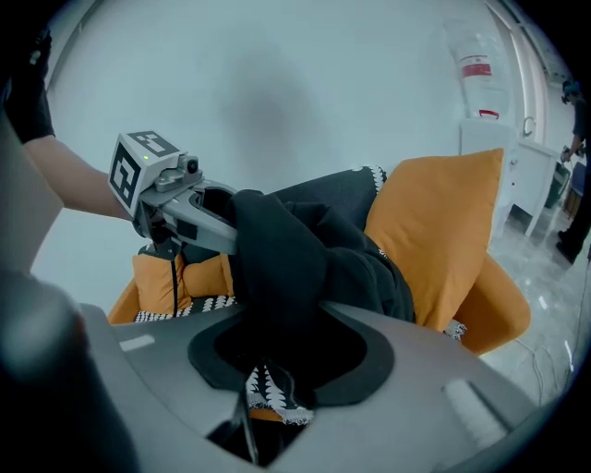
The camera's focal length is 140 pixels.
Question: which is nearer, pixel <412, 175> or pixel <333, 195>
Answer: pixel <412, 175>

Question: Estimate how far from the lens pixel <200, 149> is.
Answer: 44.1 centimeters

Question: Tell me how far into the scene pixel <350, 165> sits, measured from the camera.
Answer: 50.3 centimeters

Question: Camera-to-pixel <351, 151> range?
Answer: 47.5 centimeters

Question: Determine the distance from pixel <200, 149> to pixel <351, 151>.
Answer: 58.8 centimeters

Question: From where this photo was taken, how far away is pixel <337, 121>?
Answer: 41.6 centimeters

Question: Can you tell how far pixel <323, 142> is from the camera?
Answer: 45.9 centimeters

